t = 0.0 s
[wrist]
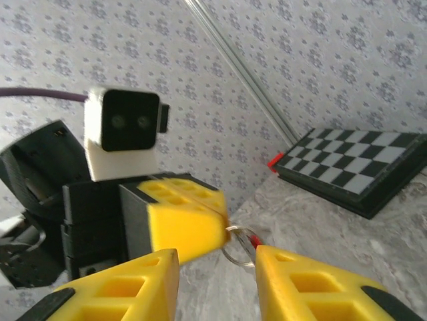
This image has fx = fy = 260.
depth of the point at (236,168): 85.2 centimeters
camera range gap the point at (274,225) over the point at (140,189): 45.6 centimeters
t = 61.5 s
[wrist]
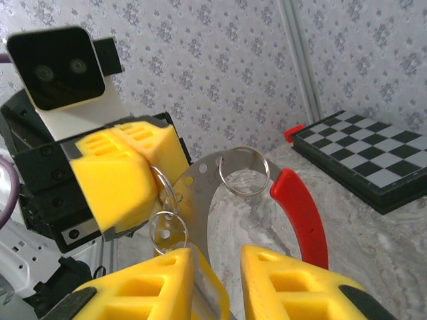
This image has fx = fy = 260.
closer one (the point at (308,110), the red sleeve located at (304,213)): the red sleeve located at (304,213)
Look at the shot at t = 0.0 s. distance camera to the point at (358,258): 40.1 centimeters
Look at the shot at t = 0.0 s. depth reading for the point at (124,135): 17.7 centimeters
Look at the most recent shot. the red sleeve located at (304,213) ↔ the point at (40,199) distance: 14.6 centimeters
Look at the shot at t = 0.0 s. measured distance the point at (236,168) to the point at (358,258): 49.2 centimeters
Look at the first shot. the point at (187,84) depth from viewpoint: 79.2 centimeters
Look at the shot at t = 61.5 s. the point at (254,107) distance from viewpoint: 80.5 centimeters
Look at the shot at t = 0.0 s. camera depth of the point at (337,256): 42.8 centimeters
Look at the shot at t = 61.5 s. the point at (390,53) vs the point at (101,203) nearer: the point at (101,203)
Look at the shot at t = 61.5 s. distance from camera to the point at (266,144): 85.9 centimeters
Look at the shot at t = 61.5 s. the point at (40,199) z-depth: 15.1 centimeters
